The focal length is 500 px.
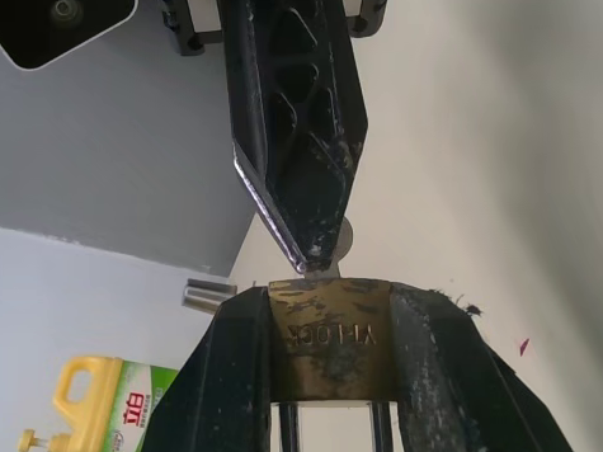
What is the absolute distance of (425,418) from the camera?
0.072m

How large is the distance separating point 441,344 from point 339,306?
2.2 cm

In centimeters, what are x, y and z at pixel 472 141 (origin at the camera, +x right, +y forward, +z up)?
(8.1, 24.0, 4.0)

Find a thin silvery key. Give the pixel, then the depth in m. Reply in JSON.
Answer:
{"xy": [345, 238], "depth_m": 0.111}

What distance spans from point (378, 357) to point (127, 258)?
0.861 metres

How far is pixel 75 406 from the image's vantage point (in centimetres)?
58.7

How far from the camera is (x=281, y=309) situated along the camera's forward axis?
0.289 ft

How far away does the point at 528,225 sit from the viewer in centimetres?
19.2

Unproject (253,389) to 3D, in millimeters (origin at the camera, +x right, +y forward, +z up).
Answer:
(-6, 63, -21)

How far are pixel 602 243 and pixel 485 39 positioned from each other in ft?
0.431

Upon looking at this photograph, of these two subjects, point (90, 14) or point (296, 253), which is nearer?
point (296, 253)

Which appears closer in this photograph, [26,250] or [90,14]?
[90,14]

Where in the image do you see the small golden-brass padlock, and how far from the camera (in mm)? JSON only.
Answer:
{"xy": [330, 339], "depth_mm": 85}

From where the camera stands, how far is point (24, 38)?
12.6cm

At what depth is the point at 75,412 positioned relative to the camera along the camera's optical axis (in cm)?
58.4

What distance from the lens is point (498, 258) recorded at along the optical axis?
0.671ft

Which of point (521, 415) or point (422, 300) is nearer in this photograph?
point (521, 415)

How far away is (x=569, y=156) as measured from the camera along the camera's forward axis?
180mm

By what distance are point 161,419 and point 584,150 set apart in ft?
0.549
